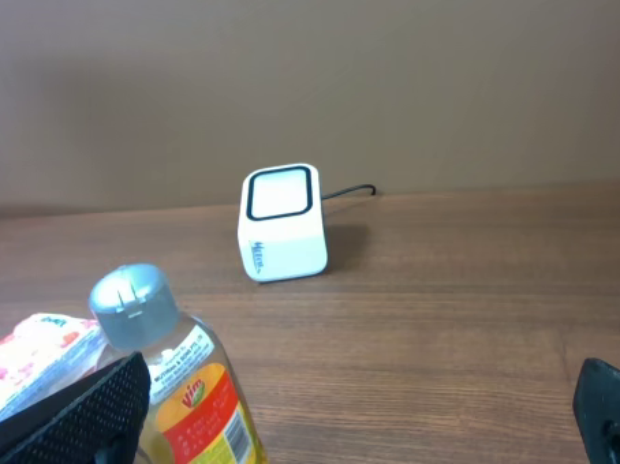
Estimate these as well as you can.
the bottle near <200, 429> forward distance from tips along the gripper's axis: 7.1 cm
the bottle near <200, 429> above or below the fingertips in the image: below
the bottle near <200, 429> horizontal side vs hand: left
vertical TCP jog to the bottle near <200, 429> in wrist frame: down by 10.1 cm
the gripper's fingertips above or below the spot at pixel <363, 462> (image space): above
